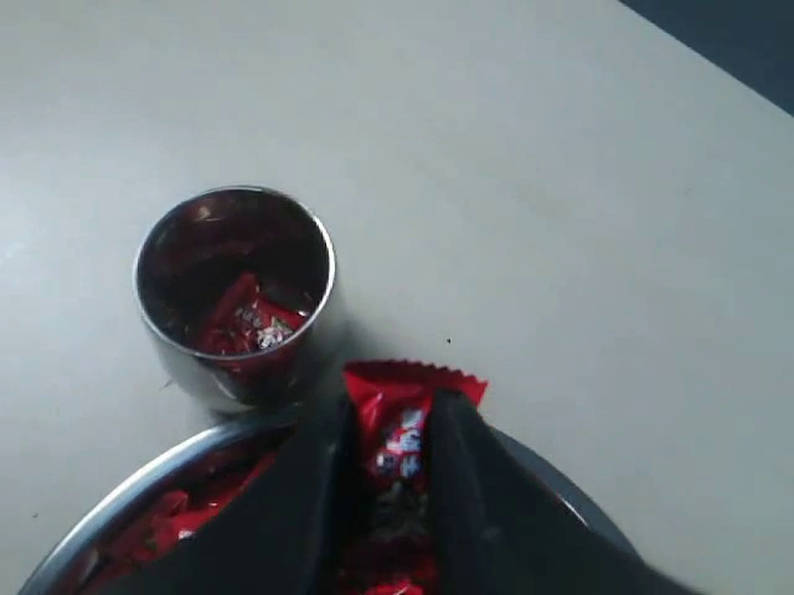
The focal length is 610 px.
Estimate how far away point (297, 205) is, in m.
0.218
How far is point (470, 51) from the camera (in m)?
0.367
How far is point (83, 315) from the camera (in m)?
0.271
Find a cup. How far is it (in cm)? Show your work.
Position in the image: (230, 234)
Edge pixels: (223, 187), (252, 407)
Size in pixels = √((252 − 223)² + (407 − 187)²) = 222 px
Real size ≈ 8.2 cm
Distance from the camera = focal length × real size ÷ size in pixels = 610 × 8.2 ÷ 222 = 22.5 cm
